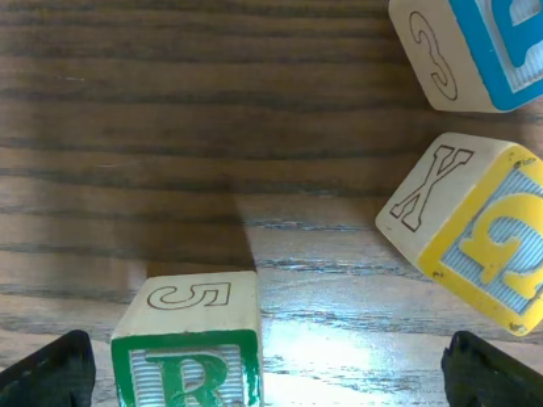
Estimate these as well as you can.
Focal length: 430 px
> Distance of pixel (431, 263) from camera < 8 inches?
Yes.
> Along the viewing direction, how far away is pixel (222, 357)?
3.4 inches.
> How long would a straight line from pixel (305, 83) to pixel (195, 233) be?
1.9 inches.
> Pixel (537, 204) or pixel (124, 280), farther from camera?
Pixel (124, 280).
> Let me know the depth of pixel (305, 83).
4.1 inches.
